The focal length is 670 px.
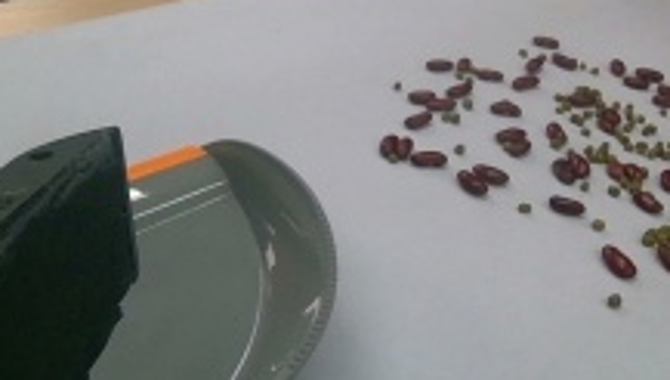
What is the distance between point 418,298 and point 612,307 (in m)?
0.07

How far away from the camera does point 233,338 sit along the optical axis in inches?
8.41

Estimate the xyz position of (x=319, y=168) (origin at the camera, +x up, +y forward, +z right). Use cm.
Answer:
(1.0, 29.7, -0.6)

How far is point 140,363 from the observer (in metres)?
0.21

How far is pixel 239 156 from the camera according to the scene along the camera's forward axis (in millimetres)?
266

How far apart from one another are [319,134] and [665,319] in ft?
0.55

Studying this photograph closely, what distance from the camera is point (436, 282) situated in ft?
0.80

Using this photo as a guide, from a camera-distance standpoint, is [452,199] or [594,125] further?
[594,125]

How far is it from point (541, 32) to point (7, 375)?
0.42 m

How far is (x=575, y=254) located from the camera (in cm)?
25.7

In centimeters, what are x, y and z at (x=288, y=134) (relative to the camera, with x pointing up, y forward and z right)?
(2.7, 31.9, -2.1)

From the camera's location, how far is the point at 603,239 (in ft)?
0.87

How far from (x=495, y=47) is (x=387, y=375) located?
0.26 m

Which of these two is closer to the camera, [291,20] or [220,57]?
[220,57]

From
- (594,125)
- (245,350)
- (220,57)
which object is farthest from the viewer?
(220,57)

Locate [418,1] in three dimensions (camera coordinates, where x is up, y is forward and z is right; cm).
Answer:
(13.4, 46.6, 6.0)

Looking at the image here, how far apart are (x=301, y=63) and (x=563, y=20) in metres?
0.20

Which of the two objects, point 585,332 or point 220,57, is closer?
point 585,332

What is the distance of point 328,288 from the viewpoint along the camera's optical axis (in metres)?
0.20

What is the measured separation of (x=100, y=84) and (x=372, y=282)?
0.19 m

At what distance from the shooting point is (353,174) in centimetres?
29.5

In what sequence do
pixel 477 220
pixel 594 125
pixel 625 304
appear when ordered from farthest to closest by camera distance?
1. pixel 594 125
2. pixel 477 220
3. pixel 625 304

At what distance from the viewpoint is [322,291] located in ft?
0.67
